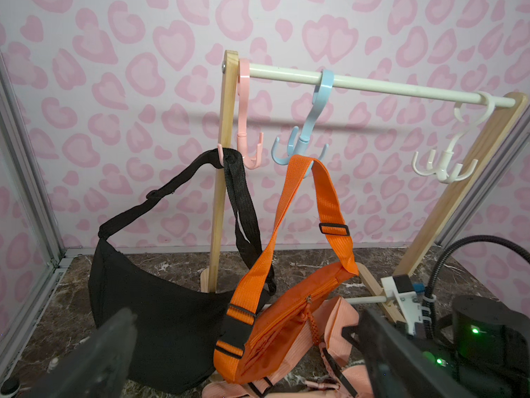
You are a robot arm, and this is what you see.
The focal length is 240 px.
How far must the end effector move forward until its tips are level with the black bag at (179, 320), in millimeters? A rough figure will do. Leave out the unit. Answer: 200
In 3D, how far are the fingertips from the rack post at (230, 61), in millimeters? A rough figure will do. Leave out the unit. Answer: 225
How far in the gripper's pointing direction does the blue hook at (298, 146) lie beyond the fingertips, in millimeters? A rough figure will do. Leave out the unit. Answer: 252
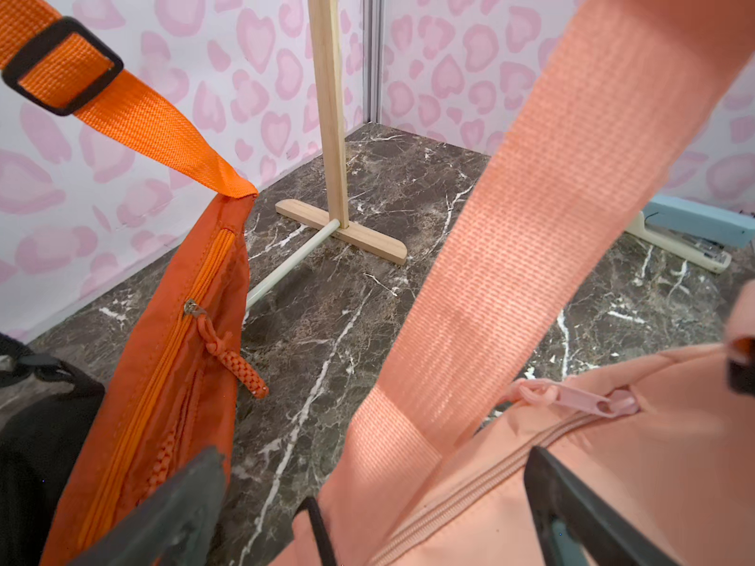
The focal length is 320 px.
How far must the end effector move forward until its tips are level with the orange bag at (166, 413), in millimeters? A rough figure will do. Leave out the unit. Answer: 96
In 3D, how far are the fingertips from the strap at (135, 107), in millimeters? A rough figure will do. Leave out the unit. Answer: 227
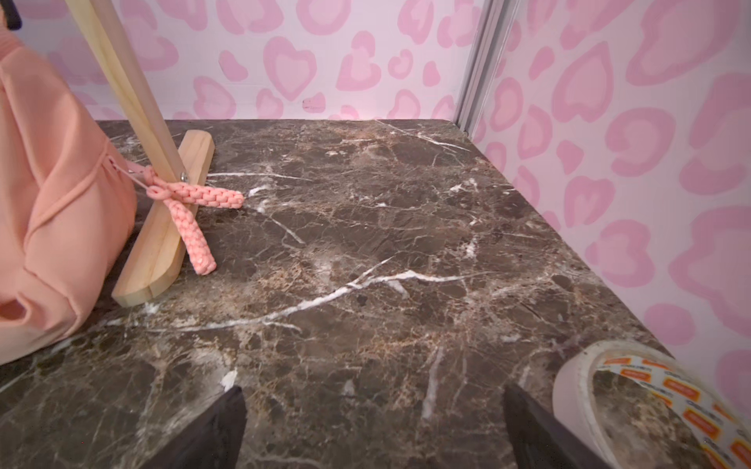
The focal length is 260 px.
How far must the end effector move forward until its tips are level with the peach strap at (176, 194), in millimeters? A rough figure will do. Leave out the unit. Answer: 150
